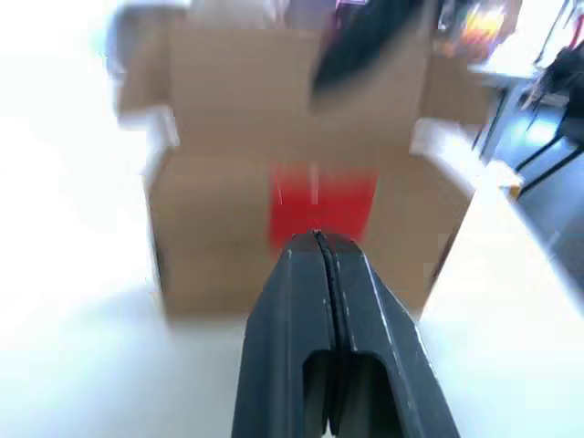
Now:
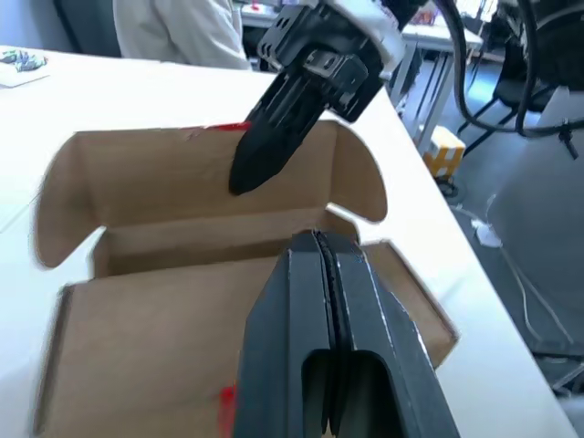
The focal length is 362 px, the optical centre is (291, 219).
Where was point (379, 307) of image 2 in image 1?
on the gripper
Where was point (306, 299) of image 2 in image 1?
on the gripper
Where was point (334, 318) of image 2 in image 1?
on the gripper
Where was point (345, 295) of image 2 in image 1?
on the gripper
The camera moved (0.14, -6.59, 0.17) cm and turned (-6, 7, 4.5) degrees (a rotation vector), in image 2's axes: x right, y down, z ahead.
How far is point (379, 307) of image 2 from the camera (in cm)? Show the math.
Match in image 1: it moves with the camera, so can't triangulate
Estimated depth ≈ 6.5 cm
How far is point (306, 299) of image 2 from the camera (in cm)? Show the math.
Match in image 1: it moves with the camera, so can't triangulate
Estimated depth ≈ 6.5 cm
